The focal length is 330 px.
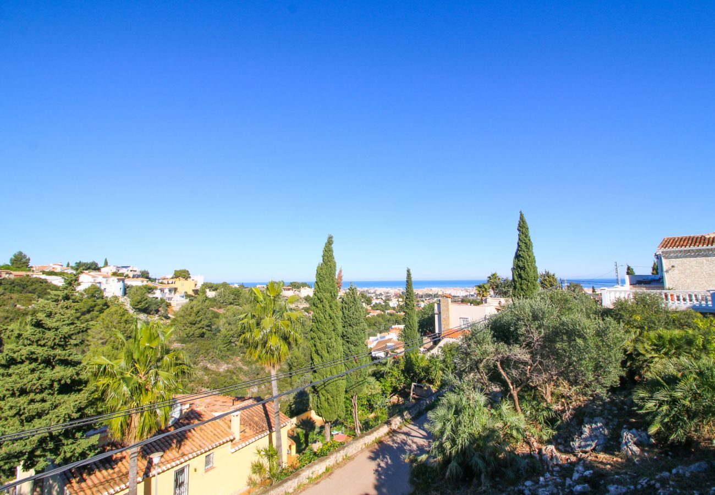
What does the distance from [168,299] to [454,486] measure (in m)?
77.6

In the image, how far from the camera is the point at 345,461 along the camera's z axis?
11766mm

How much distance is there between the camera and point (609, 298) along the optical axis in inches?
636

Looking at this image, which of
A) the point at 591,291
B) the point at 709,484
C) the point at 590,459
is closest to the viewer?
the point at 709,484

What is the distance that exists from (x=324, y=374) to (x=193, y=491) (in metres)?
6.70

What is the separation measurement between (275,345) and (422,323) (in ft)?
103

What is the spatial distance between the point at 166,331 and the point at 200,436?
5863 mm

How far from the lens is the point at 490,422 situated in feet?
27.7

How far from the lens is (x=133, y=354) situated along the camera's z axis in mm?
7984

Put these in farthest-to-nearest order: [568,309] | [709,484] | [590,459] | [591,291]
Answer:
[591,291]
[568,309]
[590,459]
[709,484]

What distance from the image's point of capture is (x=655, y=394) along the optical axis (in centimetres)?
672

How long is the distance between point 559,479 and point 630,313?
8605mm

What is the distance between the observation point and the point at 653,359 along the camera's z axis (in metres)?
9.05

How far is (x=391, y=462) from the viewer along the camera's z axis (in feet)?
37.9

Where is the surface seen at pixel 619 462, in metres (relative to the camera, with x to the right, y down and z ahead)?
(5.26, 4.31, 6.71)

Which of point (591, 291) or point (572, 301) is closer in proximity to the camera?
point (572, 301)

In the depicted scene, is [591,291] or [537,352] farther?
[591,291]

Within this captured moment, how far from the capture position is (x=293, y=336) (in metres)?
12.9

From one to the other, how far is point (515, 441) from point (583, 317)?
13.5ft

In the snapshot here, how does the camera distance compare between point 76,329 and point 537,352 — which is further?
point 537,352

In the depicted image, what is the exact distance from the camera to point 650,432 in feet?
21.2

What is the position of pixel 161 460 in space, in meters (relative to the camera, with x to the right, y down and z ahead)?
(-6.12, 6.64, 10.44)

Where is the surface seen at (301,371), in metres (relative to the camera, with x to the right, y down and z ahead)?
(-1.80, 3.97, 10.70)
